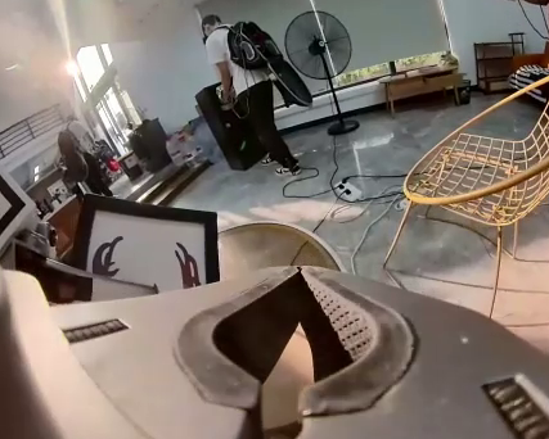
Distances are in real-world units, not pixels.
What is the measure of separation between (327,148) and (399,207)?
46.69 inches

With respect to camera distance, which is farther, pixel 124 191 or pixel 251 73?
pixel 124 191

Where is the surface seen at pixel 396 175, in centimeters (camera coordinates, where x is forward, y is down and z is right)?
(112.3, -26.8, 81.5)

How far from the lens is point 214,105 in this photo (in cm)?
186.7

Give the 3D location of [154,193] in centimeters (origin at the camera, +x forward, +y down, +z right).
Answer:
(265.1, -31.4, -174.4)

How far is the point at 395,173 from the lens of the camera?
3.720ft

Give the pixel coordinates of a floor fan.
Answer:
(316, 45)

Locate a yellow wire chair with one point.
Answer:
[517,161]

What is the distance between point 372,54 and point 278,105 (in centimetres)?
162.8

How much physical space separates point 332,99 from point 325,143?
908mm

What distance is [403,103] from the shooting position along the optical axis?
1.999m

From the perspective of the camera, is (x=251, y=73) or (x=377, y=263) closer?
(x=377, y=263)

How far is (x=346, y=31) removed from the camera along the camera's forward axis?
1.275 meters

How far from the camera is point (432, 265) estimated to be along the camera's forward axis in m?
0.652

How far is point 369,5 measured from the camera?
1.326 metres

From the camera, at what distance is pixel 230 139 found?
2.118m

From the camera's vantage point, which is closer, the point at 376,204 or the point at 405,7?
the point at 376,204

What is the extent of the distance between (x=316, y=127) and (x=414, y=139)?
60.46 inches

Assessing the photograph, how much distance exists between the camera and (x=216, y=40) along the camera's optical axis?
108.4 centimetres
